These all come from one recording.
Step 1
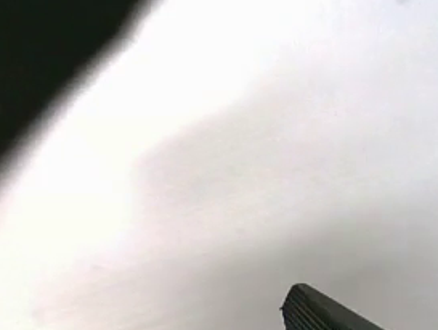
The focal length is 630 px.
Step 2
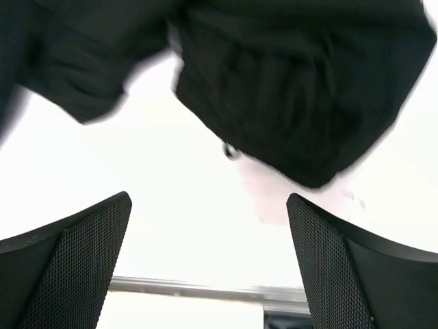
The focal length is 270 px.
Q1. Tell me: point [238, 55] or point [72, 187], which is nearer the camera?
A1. point [238, 55]

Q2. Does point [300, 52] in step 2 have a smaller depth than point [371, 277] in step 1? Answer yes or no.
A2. yes

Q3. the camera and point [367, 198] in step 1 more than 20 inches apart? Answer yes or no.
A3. no

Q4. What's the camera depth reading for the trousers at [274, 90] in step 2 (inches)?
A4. around 8.9 inches

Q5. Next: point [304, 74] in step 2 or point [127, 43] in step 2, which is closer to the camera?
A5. point [304, 74] in step 2

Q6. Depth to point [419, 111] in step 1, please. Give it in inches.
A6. around 10.2 inches

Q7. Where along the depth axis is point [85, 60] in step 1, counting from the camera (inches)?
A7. around 10.4 inches

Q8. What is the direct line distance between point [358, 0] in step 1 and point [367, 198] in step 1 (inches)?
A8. around 3.0 inches

